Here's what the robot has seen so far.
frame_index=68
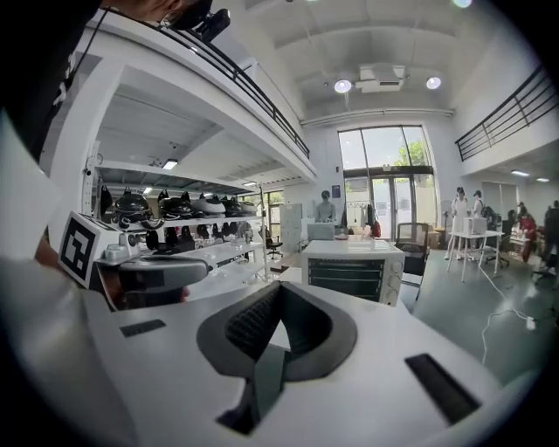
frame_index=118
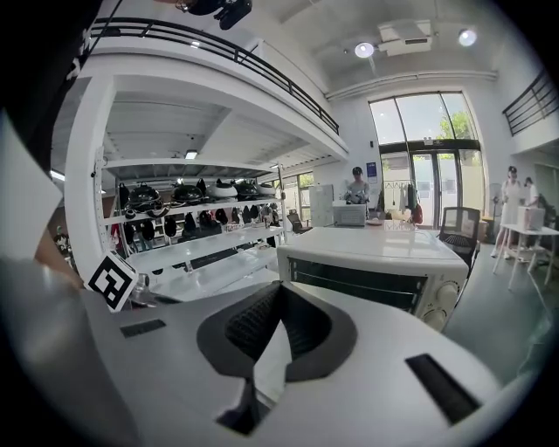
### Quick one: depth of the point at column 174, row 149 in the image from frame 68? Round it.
Approximately 2.1 metres.

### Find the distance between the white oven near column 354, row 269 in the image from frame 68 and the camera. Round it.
0.5 metres or so.

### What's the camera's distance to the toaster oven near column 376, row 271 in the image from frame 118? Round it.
Depth: 0.2 metres.

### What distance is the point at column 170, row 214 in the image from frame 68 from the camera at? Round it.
About 1.0 metres from the camera.

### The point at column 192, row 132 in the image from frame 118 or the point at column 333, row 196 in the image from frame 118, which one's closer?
The point at column 192, row 132 in the image from frame 118 sits closer.

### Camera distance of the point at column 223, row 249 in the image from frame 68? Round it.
Looks like 1.7 metres.

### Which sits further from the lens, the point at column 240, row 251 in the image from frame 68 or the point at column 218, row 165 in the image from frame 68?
The point at column 218, row 165 in the image from frame 68.

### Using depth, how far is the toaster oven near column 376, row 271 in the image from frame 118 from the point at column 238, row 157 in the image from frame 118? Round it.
~4.4 metres

